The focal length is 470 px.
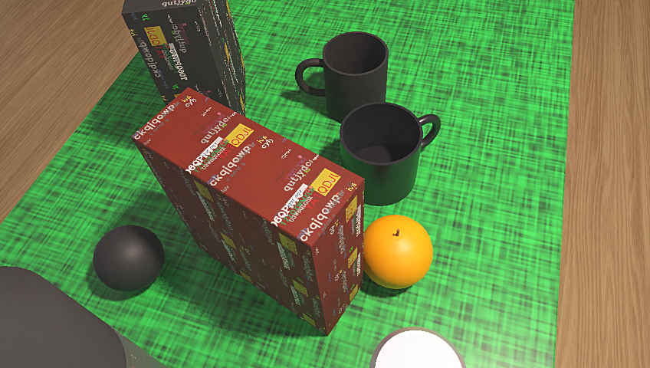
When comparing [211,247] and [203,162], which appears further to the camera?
[211,247]

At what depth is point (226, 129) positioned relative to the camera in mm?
355

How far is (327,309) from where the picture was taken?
15.83 inches

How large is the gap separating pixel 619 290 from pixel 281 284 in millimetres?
1041

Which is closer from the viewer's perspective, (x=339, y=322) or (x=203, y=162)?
(x=203, y=162)

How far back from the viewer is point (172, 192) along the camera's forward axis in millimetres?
404

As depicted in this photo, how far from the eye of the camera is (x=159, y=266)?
0.468 metres

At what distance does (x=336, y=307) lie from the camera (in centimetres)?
42.5

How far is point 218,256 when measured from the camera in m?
0.482

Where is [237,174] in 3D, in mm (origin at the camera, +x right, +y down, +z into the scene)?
(-62, -7, 330)

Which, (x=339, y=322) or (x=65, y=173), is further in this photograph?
(x=65, y=173)

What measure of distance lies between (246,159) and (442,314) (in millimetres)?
253

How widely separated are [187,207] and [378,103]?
23.2 centimetres

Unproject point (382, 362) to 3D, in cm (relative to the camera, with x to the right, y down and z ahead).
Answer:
(3.9, 12.0, 31.8)

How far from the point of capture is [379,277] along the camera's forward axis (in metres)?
0.438

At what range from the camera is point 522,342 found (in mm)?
437

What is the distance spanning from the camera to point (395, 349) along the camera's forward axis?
12.66 inches

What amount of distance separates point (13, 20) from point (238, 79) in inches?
70.95

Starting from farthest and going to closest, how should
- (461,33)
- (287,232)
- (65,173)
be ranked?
1. (461,33)
2. (65,173)
3. (287,232)

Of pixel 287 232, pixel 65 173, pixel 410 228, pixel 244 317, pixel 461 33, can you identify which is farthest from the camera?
pixel 461 33

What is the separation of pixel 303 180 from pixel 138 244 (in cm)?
21.7

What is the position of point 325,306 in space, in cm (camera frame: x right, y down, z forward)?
(0.0, 10.2, 39.1)

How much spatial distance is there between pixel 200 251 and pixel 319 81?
28.4 cm
